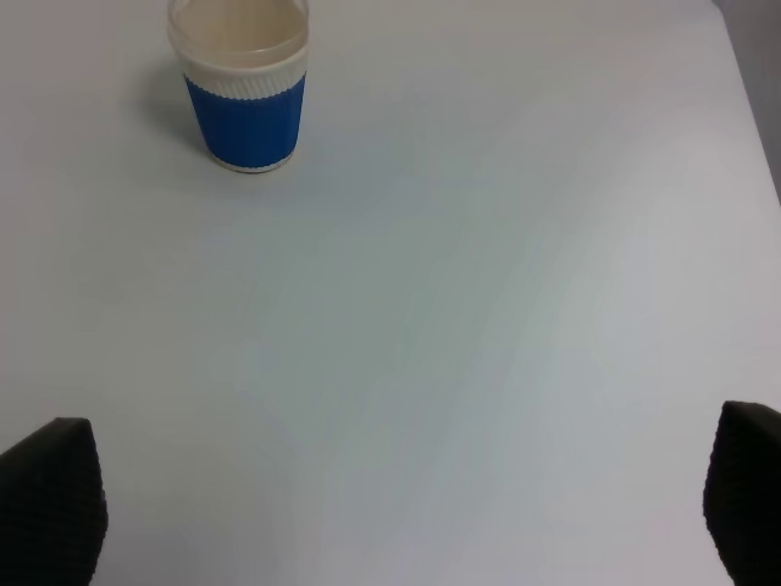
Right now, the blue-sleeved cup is twenty-four centimetres from the gripper tips.
